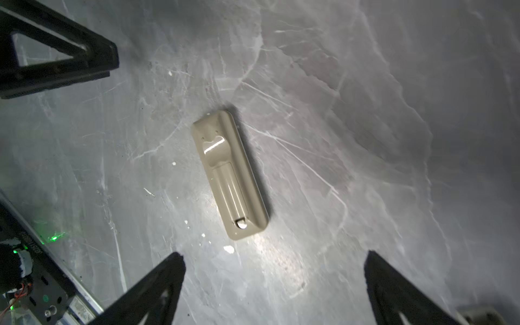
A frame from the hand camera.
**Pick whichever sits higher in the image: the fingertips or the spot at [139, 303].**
the fingertips

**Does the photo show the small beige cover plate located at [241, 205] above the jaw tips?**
yes

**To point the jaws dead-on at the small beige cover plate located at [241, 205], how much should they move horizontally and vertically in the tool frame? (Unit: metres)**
left: 0.031 and down: 0.042

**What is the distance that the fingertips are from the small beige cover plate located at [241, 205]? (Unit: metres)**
0.102

